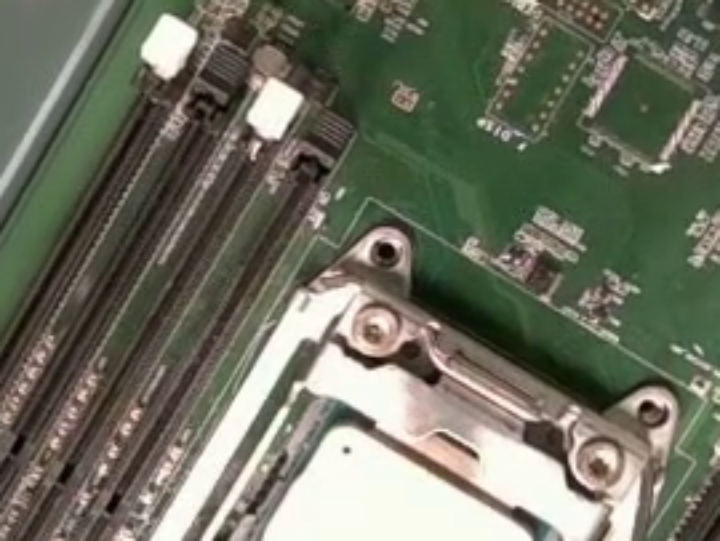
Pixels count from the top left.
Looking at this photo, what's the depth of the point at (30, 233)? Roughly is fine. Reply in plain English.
Roughly 8 inches.
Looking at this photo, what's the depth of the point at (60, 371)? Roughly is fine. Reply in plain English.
Roughly 7 inches.
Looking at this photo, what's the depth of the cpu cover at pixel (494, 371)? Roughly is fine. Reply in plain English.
Roughly 7 inches.
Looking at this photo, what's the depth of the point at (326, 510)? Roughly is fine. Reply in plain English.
Roughly 7 inches.
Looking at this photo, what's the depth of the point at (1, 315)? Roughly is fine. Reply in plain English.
Roughly 8 inches.
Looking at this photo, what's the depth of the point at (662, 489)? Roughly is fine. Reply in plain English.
Roughly 8 inches.
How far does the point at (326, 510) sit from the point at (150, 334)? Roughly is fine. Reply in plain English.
It comes to 2 inches.
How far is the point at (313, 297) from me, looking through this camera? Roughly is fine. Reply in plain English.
Somewhere near 7 inches.
